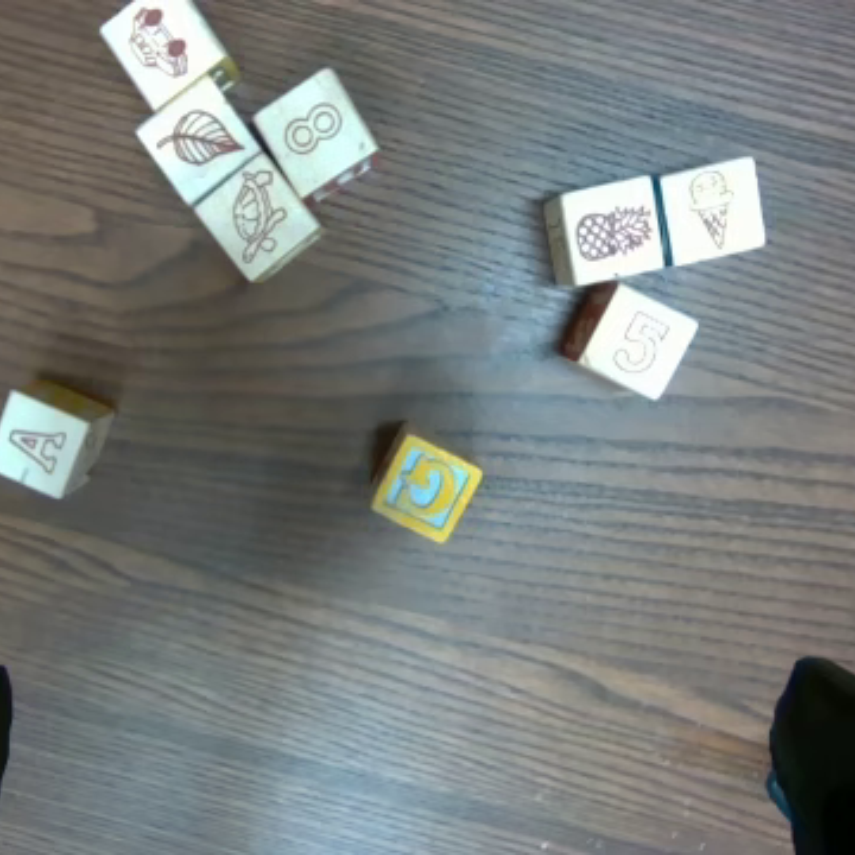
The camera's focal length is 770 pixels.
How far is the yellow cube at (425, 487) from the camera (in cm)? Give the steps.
True size ≈ 3.2 cm
Edges: (384, 465), (465, 509)
Size in pixels = √((465 - 384)² + (509 - 465)²) = 92 px
Distance from the camera = focal length × true size / size in pixels = 770 × 3.2 / 92 = 26.8 cm
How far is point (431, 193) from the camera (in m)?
0.278
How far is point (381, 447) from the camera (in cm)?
29.4
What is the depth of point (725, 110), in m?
0.270
